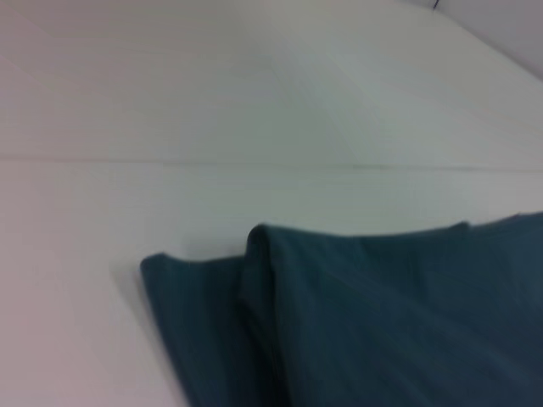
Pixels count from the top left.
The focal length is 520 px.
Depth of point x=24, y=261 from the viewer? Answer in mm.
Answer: 261 mm
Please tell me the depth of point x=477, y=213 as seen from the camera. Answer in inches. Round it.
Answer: 18 in
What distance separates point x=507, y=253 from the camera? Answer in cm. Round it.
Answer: 40 cm
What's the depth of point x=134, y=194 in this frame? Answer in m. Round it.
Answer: 0.33 m
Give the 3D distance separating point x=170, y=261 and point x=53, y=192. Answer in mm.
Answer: 93 mm
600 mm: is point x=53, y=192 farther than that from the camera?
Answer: no
